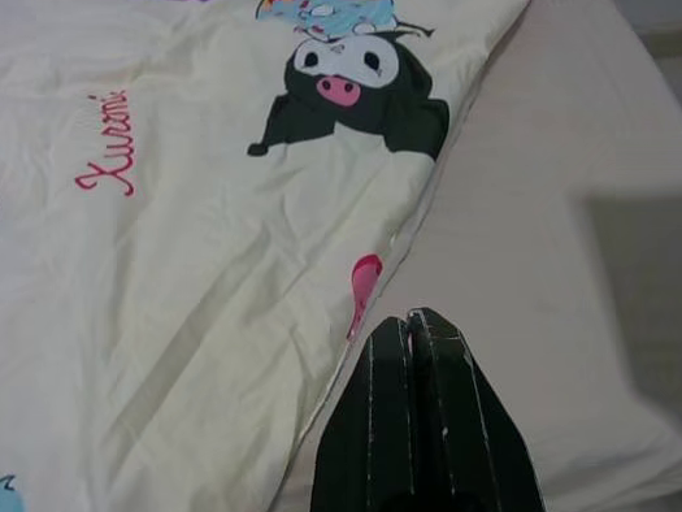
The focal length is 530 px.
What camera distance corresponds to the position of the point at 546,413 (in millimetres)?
396

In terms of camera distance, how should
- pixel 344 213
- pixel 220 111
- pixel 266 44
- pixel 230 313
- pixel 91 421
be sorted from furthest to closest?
pixel 266 44 → pixel 220 111 → pixel 344 213 → pixel 230 313 → pixel 91 421

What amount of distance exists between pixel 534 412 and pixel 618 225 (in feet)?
0.655

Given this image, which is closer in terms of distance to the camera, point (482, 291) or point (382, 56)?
point (482, 291)

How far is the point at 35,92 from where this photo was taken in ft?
1.611

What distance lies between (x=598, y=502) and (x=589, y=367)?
0.360 feet

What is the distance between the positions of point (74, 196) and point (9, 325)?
10.9 centimetres

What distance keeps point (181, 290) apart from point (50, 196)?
0.139m

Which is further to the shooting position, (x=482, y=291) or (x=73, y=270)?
(x=482, y=291)

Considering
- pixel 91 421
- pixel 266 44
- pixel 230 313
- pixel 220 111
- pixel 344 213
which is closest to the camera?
pixel 91 421

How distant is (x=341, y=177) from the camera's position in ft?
1.477

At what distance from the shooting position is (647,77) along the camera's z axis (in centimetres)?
59.3

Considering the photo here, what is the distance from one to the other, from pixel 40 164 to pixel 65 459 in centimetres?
24.0

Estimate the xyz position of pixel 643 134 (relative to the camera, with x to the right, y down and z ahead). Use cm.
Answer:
(31.4, -12.6, 54.2)

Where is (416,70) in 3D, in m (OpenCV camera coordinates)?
(0.075, -0.180, 0.527)

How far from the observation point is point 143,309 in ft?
1.201

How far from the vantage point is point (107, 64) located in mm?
521

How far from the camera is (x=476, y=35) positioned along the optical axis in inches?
21.86

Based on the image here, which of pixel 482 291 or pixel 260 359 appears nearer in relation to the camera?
pixel 260 359

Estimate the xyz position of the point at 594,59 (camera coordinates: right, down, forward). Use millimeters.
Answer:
(295, -228, 614)

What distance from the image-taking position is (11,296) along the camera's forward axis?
37.3 centimetres

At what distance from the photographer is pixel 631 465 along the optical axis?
0.393m

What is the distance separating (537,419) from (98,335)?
317 millimetres
